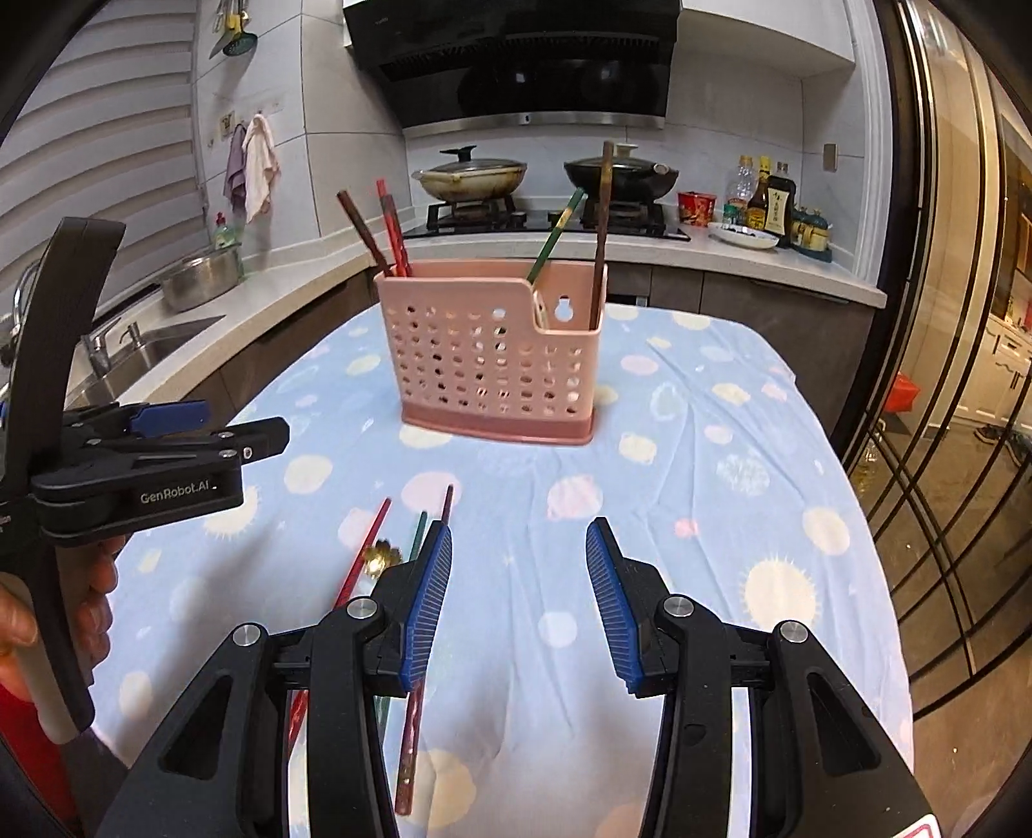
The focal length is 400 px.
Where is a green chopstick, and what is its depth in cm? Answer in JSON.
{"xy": [560, 222], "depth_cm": 29.3}
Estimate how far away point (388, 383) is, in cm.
44.1
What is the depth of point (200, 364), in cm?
45.6
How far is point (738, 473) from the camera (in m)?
0.307
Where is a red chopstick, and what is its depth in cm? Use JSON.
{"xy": [298, 714], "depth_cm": 16.1}
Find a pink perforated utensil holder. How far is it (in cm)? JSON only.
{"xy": [475, 361], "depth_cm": 31.9}
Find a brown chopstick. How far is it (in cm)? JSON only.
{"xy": [363, 234], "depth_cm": 26.4}
